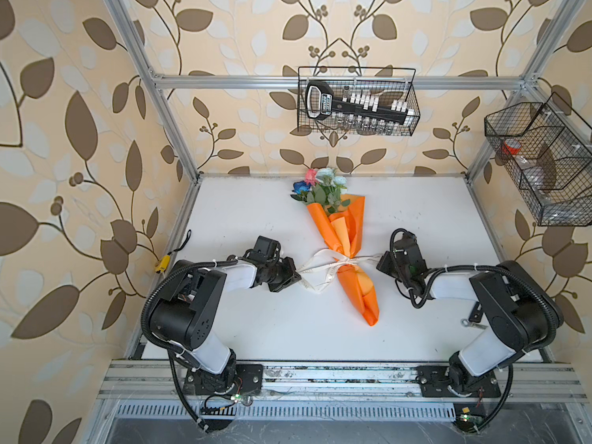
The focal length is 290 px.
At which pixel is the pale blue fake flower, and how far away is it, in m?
(330, 186), 1.161 m
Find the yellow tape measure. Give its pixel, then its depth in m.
(164, 263), 0.982 m
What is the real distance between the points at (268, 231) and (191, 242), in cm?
27.3
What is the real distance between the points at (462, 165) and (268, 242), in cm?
91.5
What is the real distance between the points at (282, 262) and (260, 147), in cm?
51.1
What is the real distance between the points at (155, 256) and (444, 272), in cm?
91.0
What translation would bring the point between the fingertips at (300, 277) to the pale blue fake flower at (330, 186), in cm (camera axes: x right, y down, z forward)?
11.2, -31.0, 22.3
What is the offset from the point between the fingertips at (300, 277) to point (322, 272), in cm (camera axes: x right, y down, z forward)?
7.1, -1.7, -0.5
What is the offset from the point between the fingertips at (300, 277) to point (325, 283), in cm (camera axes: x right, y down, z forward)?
8.1, 1.6, -0.8
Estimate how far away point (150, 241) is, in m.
0.973
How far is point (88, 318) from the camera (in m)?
0.709
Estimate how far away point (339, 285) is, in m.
0.913
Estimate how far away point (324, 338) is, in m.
0.826
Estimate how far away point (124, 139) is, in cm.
84.6
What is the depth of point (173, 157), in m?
1.137
